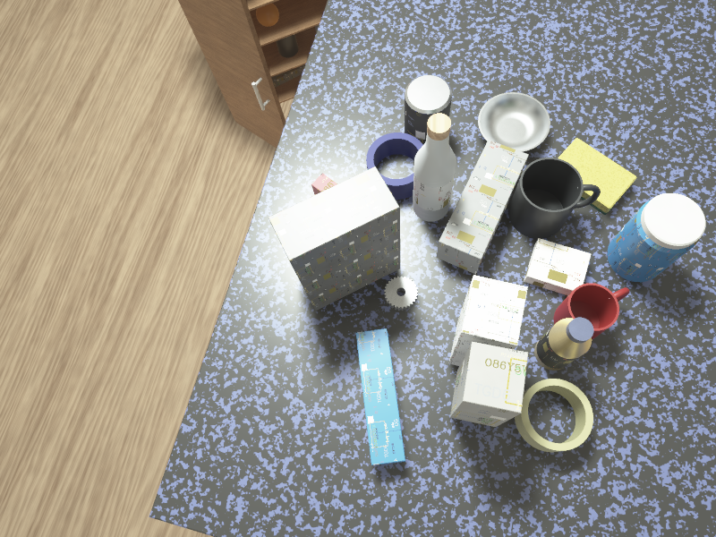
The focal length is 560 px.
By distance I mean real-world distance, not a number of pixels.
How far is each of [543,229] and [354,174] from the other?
1.063ft

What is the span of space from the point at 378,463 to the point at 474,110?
2.016ft

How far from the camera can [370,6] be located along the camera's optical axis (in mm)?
1086

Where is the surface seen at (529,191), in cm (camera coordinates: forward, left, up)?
(91.9, -28.1, 12.6)

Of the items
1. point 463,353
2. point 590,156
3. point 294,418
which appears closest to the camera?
point 463,353

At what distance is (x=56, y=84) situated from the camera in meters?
2.167

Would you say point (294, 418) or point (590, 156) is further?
point (590, 156)

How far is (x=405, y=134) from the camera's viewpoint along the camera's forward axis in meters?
0.924

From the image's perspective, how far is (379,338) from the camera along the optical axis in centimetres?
81.7

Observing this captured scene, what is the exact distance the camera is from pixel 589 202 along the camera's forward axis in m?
0.868

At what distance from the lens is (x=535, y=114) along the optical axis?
957 mm

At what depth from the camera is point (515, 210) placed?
871mm

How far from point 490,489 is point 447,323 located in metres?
0.240

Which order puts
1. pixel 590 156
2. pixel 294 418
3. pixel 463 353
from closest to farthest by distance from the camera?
pixel 463 353
pixel 294 418
pixel 590 156

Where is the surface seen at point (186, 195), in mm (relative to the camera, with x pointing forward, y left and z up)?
(1951, 597, 254)

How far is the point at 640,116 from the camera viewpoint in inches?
37.67

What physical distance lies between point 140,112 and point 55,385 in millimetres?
1017

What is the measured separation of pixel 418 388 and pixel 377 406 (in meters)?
0.077

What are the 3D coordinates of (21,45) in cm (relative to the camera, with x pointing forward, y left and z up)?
(225.1, 135.5, 89.8)

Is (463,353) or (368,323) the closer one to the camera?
(463,353)

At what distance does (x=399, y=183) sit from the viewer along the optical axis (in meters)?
0.894

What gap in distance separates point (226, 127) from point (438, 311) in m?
1.439
